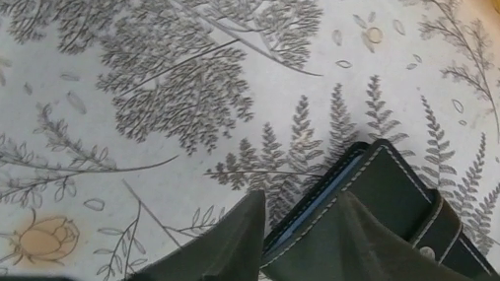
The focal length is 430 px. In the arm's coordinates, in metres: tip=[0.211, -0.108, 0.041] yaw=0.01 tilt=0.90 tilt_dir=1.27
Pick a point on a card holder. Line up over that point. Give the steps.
Card holder: at (371, 173)
Spot straight below the gripper: (270, 188)
Gap right in the image ≈ 0.039 m
Gap up in the image ≈ 0.008 m
Image right, in the arm's axes = (cos(yaw), sin(yaw)) = (cos(0.01), sin(0.01)) = (1.000, 0.010)
Image up, in the arm's axes = (-sin(yaw), cos(yaw)) = (-0.010, 1.000)
Move = gap right × image right + gap up × image up = 0.039 × (1.000, 0.010) + 0.008 × (-0.010, 1.000) = (0.039, 0.008) m
New position = tip + move = (0.211, -0.108) + (0.039, 0.008) = (0.250, -0.100) m
Length of the move = √(0.039² + 0.008²) = 0.040 m
Lined up before the move (within 0.02 m)? 0.040 ≥ 0.02, so no
